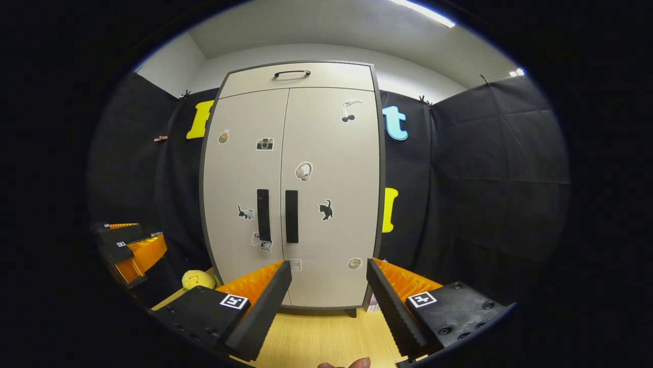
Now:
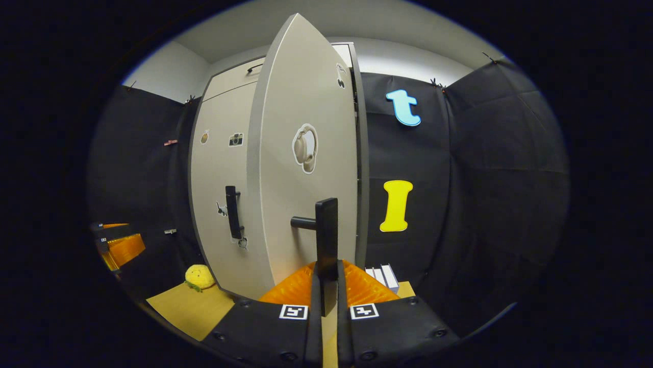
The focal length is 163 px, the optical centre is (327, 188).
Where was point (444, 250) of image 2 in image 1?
[424, 245]
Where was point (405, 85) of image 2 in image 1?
[396, 101]
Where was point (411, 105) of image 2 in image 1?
[401, 121]
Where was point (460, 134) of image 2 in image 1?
[440, 149]
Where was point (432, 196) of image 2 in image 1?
[413, 200]
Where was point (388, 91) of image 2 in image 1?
[383, 109]
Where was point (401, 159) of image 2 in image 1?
[389, 168]
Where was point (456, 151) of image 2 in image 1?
[435, 163]
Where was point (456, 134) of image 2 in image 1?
[437, 148]
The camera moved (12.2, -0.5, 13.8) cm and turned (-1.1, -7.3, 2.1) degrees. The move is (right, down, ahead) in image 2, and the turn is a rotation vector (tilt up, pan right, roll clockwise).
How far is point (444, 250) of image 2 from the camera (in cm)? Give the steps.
In image 1: (424, 245)
Lens distortion: too large to triangulate
Estimated depth ≈ 74.1 cm
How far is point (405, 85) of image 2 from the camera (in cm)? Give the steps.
In image 1: (396, 101)
Lens distortion: too large to triangulate
Estimated depth ≈ 75.1 cm
